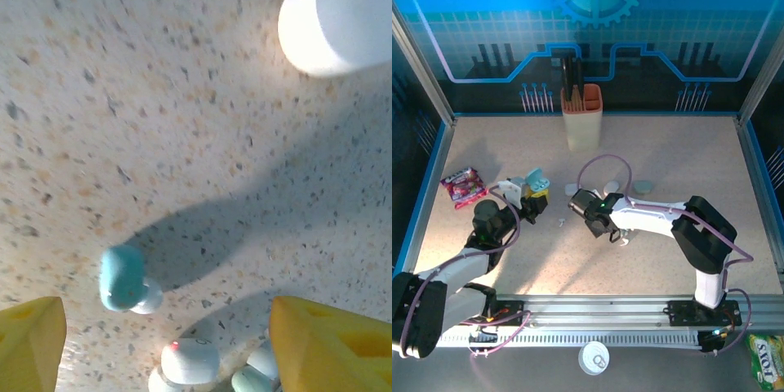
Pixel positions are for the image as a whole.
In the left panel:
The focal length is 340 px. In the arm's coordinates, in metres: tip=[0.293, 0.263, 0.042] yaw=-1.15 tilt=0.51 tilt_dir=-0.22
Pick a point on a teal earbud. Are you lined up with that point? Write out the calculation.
Teal earbud: at (123, 279)
Spot straight below the gripper: (147, 289)
Gap right in the image ≈ -0.009 m
Gap up in the image ≈ 0.005 m
Image right, in the arm's axes = (cos(yaw), sin(yaw)) = (cos(-1.15), sin(-1.15)) = (0.408, -0.913)
Image up, in the arm's axes = (-sin(yaw), cos(yaw)) = (0.913, 0.408)
Move = gap right × image right + gap up × image up = -0.009 × (0.408, -0.913) + 0.005 × (0.913, 0.408) = (0.001, 0.010) m
New position = tip + move = (0.293, 0.263) + (0.001, 0.010) = (0.294, 0.273) m
Length of the move = √(0.001² + 0.010²) = 0.010 m
Lined up (within 0.02 m)? 0.010 < 0.02, so yes
